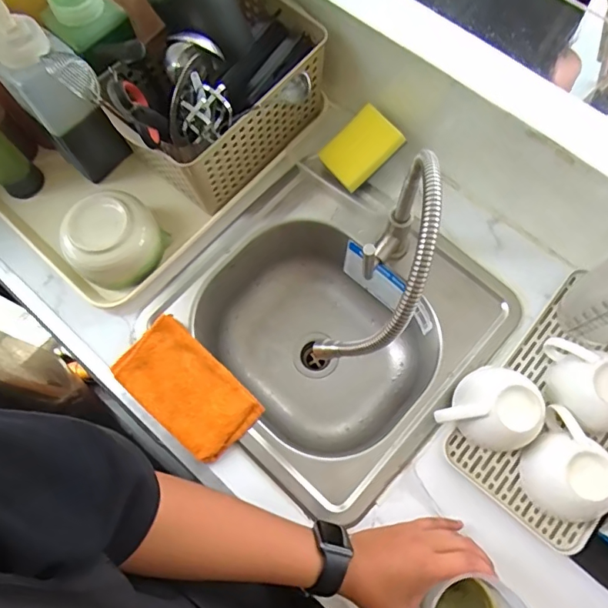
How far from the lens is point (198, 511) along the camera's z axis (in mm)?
392

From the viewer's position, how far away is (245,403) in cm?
57.2

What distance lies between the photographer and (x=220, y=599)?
422 mm

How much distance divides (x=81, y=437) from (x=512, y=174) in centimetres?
53.1

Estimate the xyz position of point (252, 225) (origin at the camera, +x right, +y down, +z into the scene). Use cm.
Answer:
(-7.1, -10.9, 66.4)

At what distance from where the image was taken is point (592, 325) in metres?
0.517

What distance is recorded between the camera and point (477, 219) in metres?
0.651

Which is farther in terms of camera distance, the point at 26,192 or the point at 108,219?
the point at 26,192

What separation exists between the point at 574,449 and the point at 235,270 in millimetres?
456

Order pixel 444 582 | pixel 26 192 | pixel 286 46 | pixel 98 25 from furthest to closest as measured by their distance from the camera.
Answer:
pixel 26 192 → pixel 286 46 → pixel 98 25 → pixel 444 582

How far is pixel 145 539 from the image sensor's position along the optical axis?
14.44 inches

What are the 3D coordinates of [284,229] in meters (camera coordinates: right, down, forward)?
(-0.027, -0.104, 0.672)

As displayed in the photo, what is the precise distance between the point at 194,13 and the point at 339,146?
22.6 cm

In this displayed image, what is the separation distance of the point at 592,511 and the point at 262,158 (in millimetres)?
567

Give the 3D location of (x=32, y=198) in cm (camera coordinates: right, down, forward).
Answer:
(-37.6, -14.7, 66.6)

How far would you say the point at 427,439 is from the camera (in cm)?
56.9

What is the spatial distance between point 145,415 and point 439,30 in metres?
0.891

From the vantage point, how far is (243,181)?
2.154 feet

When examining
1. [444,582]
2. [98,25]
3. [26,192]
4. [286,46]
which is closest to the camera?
[444,582]

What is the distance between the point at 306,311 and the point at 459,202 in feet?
0.906

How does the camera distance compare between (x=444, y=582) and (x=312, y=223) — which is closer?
(x=444, y=582)

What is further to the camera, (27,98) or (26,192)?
(26,192)

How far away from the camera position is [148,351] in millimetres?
591
